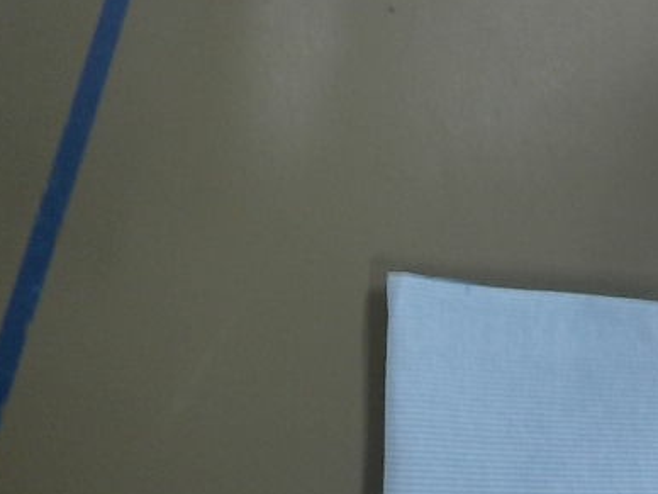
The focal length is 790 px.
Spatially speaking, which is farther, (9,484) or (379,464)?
(379,464)

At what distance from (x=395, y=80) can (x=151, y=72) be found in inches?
4.34

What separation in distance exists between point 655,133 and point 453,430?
0.190m

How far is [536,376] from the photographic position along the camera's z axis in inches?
13.83

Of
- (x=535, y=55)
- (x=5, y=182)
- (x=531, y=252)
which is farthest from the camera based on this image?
(x=535, y=55)

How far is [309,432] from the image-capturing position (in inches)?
12.66

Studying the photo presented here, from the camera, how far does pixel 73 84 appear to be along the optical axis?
1.075ft

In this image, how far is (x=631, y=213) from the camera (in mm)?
384

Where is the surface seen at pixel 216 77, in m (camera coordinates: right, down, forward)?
(-0.049, -0.074, 0.344)

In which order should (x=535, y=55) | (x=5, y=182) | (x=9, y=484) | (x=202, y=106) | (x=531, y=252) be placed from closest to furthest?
(x=9, y=484), (x=5, y=182), (x=202, y=106), (x=531, y=252), (x=535, y=55)

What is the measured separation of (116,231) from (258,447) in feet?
0.337

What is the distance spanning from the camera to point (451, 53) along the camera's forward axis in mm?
378

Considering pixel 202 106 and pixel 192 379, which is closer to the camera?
pixel 192 379

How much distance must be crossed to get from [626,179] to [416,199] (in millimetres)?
114

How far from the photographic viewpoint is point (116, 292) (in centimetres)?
31.4

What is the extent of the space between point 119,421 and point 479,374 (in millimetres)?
151

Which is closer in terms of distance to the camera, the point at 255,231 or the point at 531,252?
the point at 255,231

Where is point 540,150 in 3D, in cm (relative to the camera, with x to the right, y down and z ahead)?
(10.3, -4.7, 37.9)

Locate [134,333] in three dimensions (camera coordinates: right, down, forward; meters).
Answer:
(-0.076, 0.034, 0.313)

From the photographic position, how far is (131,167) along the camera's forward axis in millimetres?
326

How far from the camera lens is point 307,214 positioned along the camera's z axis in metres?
0.341

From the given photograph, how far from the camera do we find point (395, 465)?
32.5 centimetres
